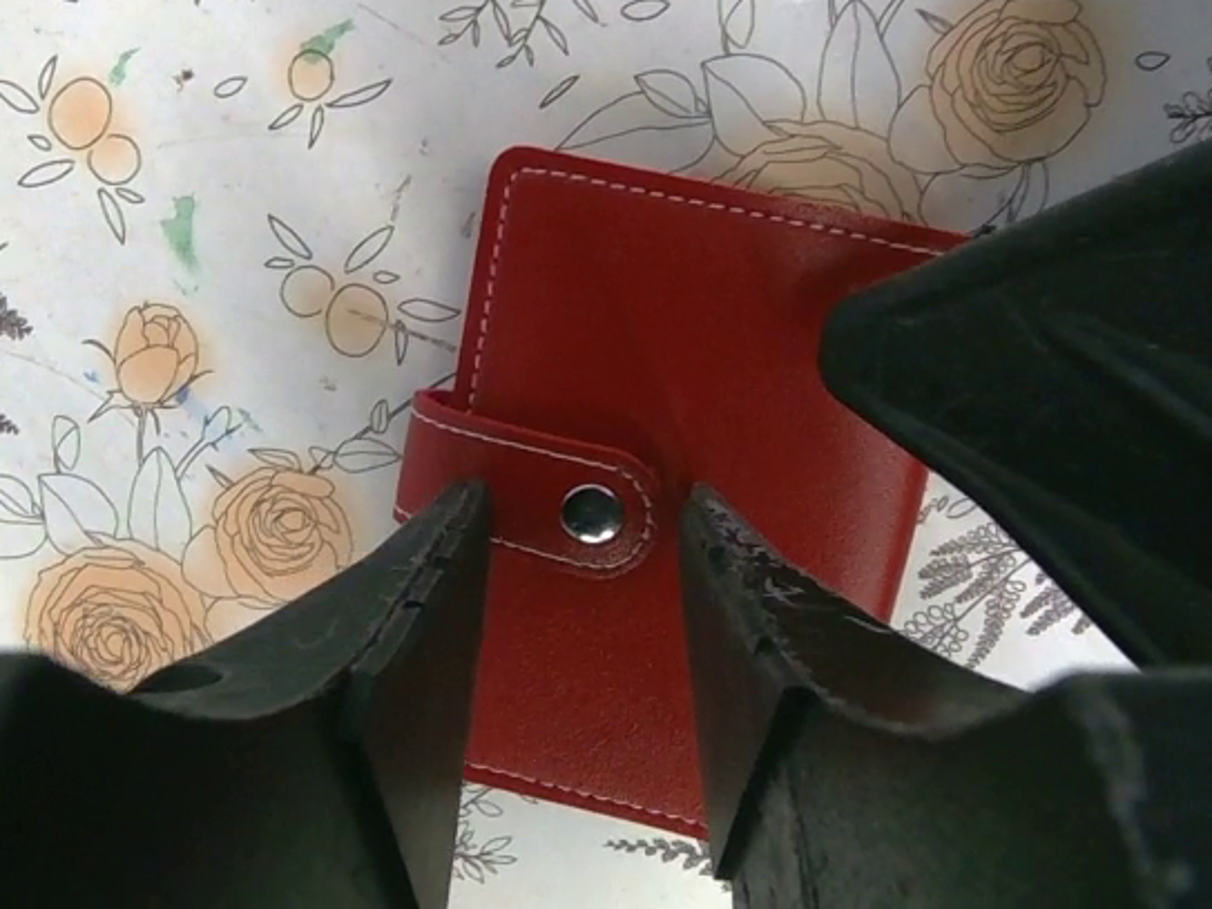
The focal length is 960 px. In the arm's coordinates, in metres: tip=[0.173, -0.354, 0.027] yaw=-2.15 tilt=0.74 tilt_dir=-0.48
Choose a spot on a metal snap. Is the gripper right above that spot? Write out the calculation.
Metal snap: pixel (592, 508)
Where the gripper would land: (579, 503)
Error right in the image ≈ 0.003 m
Error up in the image ≈ -0.001 m
Image right, in the arm's axes = (cos(yaw), sin(yaw)) = (cos(-2.15), sin(-2.15)) = (-0.547, -0.837)
Image up, in the arm's axes = (-sin(yaw), cos(yaw)) = (0.837, -0.547)
Move = error right × image right + error up × image up = 0.003 × (-0.547, -0.837) + (-0.001) × (0.837, -0.547) = (-0.002, -0.002) m
Target = tip + move = (0.173, -0.354) + (-0.002, -0.002) = (0.171, -0.356) m
Length of the move = √((-0.002)² + (-0.002)²) = 0.003 m
Lined up (within 0.02 m)? 0.003 < 0.02, so yes
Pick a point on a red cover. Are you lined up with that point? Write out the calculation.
Red cover: pixel (657, 282)
Where the gripper would land: (579, 503)
Error right in the image ≈ 0.011 m
Error up in the image ≈ 0.034 m
Image right, in the arm's axes = (cos(yaw), sin(yaw)) = (cos(-2.15), sin(-2.15)) = (-0.547, -0.837)
Image up, in the arm's axes = (-sin(yaw), cos(yaw)) = (0.837, -0.547)
Move = error right × image right + error up × image up = 0.011 × (-0.547, -0.837) + 0.034 × (0.837, -0.547) = (0.022, -0.028) m
Target = tip + move = (0.173, -0.354) + (0.022, -0.028) = (0.195, -0.382) m
Length of the move = √(0.022² + (-0.028)²) = 0.036 m
Lined up (within 0.02 m)? 0.036 ≥ 0.02, so no
